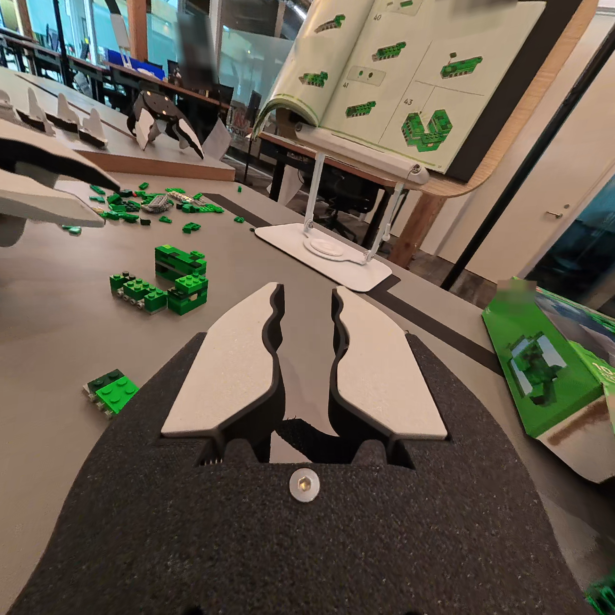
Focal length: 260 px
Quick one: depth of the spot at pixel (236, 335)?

92 mm

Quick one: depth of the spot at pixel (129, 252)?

289 mm

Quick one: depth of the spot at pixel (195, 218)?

422 mm

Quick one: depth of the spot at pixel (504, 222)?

2984 mm

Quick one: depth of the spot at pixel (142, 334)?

204 mm

